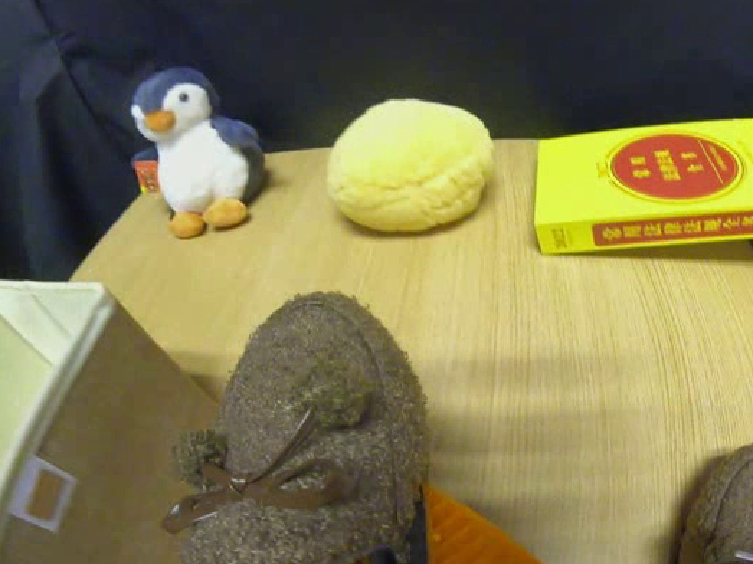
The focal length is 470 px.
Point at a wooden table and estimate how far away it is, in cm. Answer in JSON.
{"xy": [618, 380], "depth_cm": 32.6}
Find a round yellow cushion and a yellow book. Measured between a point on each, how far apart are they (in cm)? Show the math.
Round yellow cushion: at (409, 166), depth ≈ 42.0 cm
Yellow book: at (668, 186), depth ≈ 37.8 cm
Gap in the image plane ≈ 24.1 cm
Depth gap = 42.0 − 37.8 = 4.2 cm
Distance = √(gap in the image plane² + depth gap²) = √(24.1² + 4.2²) = 24.5 cm
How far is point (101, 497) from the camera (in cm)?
20.2
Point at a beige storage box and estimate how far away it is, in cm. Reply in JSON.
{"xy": [100, 481], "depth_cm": 20.4}
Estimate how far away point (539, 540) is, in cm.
25.6
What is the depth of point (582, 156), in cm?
46.6
